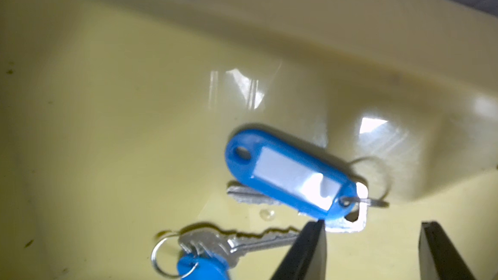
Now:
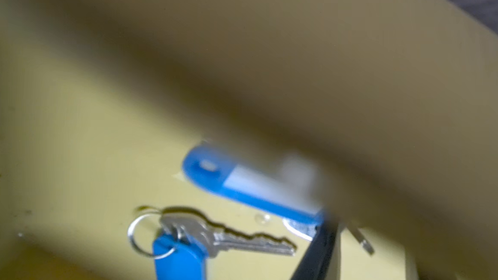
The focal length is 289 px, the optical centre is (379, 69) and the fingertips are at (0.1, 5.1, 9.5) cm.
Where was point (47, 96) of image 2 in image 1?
[67, 146]
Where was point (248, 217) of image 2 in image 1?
[255, 216]
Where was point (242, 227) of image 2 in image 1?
[251, 228]
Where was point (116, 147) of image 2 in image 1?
[131, 182]
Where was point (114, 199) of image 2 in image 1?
[136, 234]
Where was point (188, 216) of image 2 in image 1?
[202, 230]
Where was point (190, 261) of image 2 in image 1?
[214, 274]
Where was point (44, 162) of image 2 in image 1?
[74, 215]
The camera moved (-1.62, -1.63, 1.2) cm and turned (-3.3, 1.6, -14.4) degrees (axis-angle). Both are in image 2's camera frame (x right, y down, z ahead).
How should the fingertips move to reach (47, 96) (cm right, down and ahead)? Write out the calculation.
In image 1: (67, 146)
Lens distortion: small, but non-square pixels can throw off triangulation
Depth by eye ≈ 9.4 cm
Right of the camera = (x - centre x) * depth / focal length = (47 - 379) * 9.4 / 289 = -10.8 cm
Down from the camera = (y - centre y) * depth / focal length = (96 - 69) * 9.4 / 289 = 0.9 cm
From the fingertips = (right, down, depth) - fingertips = (-10.8, 0.9, 9.4) - (0.1, 5.1, 9.5) = (-10.9, -4.2, -0.1) cm
Between the fingers? no
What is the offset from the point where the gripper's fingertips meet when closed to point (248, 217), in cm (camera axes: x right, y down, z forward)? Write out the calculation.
In image 1: (255, 216)
Lens distortion: small
Corrected for the turn = (255, 216) rotated by (3.3, -1.6, 14.4) degrees = (218, 162)
Parallax in y = 162 - 217 = -55 px
Pixels from centre = 162 - 69 = 93 px
Depth = (focal length * move down - pixels from centre * move ahead) / parallax = (289 * (-1.63) - 93 * 1.2) / (-55) = (-471.07 - 111.6) / (-55) = -582.67 / (-55) = 10.6 cm
Right of the camera ≈ -4.8 cm
Down from the camera ≈ 5.0 cm
From the fingertips = (right, down, depth) - fingertips = (-4.8, 5.0, 10.6) - (0.1, 5.1, 9.5) = (-4.9, -0.1, 1.1) cm
Between the fingers? maybe
